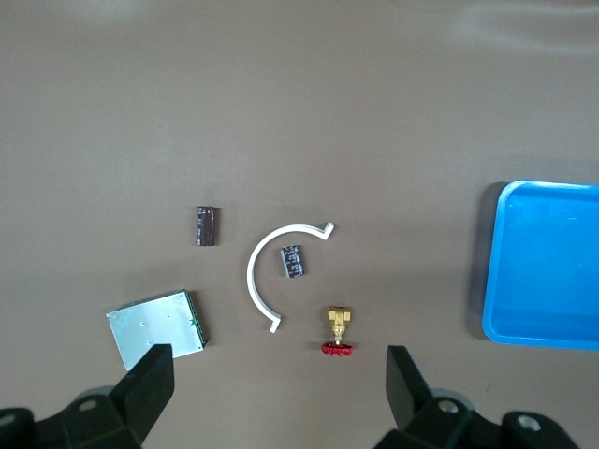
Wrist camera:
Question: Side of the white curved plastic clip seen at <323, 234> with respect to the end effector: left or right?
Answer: Right, I think.

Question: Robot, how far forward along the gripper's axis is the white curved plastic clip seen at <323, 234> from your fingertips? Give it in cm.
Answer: Roughly 40.5 cm.

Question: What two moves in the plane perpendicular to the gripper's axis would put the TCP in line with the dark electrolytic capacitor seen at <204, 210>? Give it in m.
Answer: Move 0.142 m to the left and 0.054 m up.

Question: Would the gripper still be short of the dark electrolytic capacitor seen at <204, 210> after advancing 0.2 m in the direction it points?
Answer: yes

